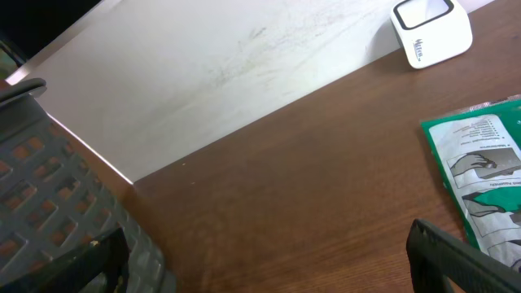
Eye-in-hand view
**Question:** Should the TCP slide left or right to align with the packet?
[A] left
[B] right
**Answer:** B

